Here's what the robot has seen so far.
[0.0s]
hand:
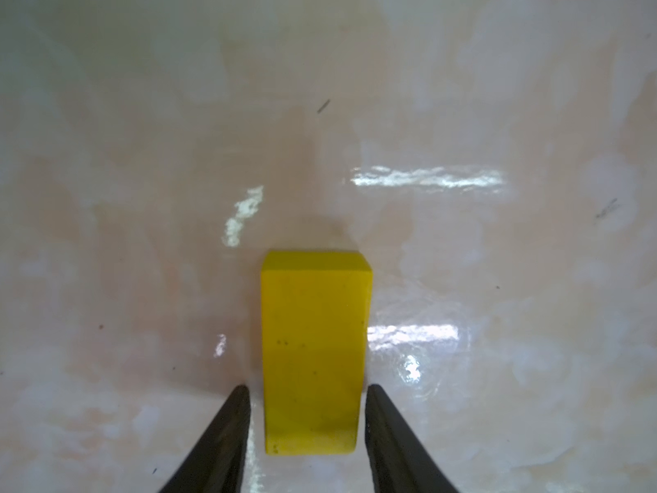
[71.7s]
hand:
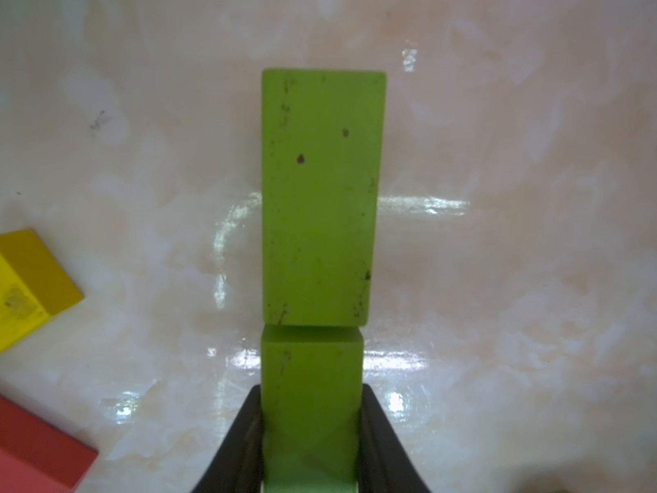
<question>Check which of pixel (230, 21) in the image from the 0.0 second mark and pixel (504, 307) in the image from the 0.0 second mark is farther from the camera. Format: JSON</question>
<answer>{"value": "pixel (504, 307) in the image from the 0.0 second mark"}</answer>
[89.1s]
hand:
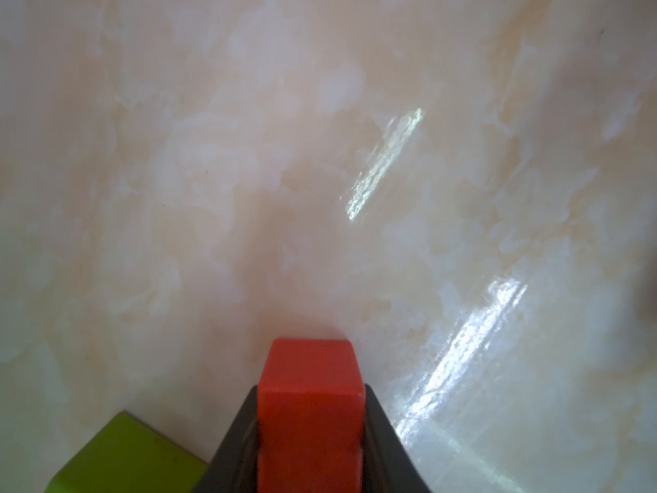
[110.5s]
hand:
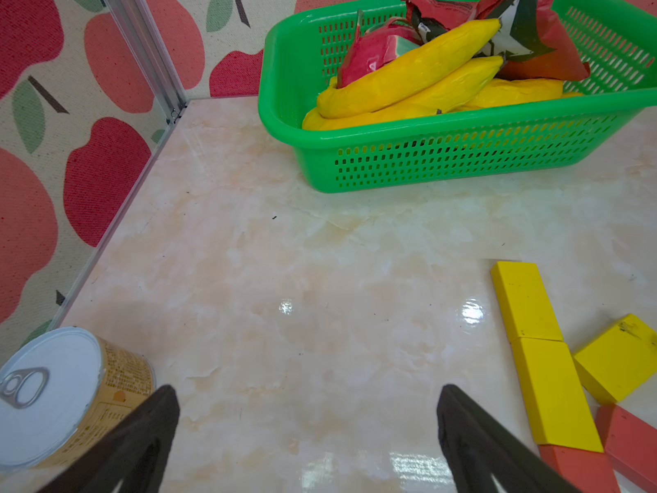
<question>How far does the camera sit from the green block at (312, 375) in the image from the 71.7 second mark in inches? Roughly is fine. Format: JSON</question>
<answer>{"value_in": 3}</answer>
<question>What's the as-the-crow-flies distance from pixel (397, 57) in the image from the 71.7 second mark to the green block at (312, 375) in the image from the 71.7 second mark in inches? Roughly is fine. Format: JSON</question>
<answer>{"value_in": 4}</answer>
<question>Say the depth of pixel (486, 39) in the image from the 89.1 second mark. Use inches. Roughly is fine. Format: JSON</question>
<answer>{"value_in": 4}</answer>
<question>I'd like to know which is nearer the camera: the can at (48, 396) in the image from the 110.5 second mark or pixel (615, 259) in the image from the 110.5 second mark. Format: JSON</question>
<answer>{"value": "can at (48, 396) in the image from the 110.5 second mark"}</answer>
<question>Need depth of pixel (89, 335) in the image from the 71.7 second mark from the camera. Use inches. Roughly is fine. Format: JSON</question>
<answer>{"value_in": 4}</answer>
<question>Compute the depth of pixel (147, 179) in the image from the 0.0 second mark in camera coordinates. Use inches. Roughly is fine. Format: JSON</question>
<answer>{"value_in": 3}</answer>
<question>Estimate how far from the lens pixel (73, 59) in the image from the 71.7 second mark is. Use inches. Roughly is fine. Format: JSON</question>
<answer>{"value_in": 3}</answer>
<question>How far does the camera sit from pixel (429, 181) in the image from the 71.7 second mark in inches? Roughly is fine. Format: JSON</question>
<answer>{"value_in": 4}</answer>
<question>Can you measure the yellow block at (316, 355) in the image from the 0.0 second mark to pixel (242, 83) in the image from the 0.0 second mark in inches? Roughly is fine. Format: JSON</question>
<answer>{"value_in": 3}</answer>
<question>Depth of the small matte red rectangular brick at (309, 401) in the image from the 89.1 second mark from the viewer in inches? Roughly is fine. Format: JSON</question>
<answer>{"value_in": 3}</answer>
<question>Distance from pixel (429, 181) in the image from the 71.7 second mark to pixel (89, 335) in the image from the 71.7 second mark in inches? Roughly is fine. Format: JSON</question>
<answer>{"value_in": 6}</answer>
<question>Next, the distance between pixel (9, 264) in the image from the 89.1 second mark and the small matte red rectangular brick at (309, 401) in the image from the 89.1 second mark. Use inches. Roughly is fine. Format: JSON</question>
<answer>{"value_in": 5}</answer>
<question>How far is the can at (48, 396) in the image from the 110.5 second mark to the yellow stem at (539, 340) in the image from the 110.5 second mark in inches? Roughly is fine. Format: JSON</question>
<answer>{"value_in": 13}</answer>
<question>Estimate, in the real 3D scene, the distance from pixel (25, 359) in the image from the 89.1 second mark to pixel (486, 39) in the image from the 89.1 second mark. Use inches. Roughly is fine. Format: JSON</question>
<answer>{"value_in": 8}</answer>
